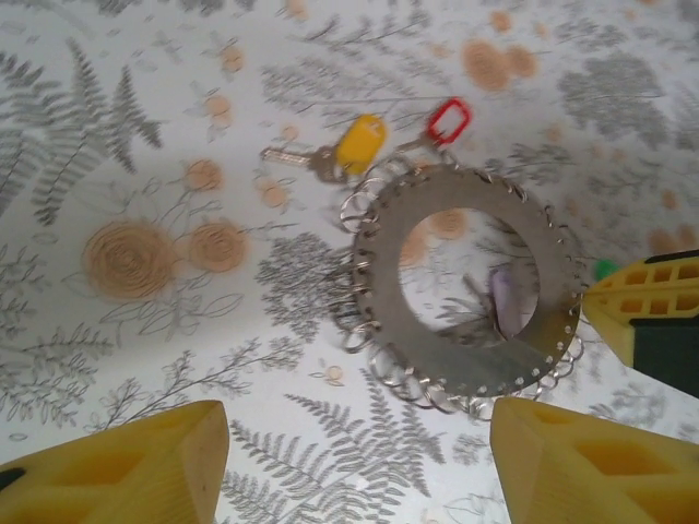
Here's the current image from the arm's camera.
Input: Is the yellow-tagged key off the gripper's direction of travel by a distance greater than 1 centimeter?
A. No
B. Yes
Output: B
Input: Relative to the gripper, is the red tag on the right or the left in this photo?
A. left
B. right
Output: B
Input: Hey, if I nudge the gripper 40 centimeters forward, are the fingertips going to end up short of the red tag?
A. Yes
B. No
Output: B
